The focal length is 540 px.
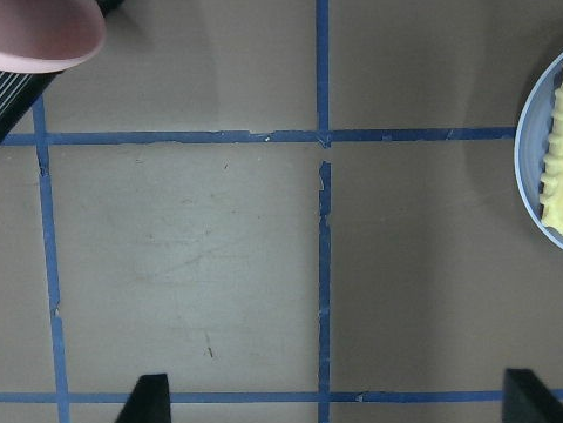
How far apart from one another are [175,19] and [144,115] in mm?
83

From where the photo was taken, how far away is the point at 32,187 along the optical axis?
472mm

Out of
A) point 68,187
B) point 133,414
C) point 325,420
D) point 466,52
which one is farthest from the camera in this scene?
point 325,420

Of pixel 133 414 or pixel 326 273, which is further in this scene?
pixel 326 273

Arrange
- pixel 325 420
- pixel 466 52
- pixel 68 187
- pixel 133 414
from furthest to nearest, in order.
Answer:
pixel 325 420
pixel 68 187
pixel 466 52
pixel 133 414

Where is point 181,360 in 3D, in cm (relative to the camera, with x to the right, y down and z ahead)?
(-9.1, 13.5, 50.4)

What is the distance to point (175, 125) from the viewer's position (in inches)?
18.02

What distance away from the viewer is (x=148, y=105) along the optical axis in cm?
45.5

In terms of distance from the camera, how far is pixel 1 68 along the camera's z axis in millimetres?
314

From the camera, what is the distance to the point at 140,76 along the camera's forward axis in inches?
17.72

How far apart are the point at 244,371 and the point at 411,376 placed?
15.2 cm

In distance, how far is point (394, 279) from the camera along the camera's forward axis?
0.482 m

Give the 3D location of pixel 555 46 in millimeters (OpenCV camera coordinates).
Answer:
(224, -135, 437)

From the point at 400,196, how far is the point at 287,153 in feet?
0.340

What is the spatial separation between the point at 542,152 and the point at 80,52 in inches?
14.39

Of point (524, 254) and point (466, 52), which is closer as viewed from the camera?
point (466, 52)

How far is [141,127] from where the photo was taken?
459 millimetres

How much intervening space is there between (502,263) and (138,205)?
321mm

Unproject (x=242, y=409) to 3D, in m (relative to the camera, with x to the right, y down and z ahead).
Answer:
(-0.036, 0.183, 0.512)

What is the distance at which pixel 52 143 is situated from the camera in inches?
18.26

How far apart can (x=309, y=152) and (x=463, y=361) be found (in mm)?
237

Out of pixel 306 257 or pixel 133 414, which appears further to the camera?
pixel 306 257

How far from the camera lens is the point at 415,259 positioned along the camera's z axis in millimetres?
478
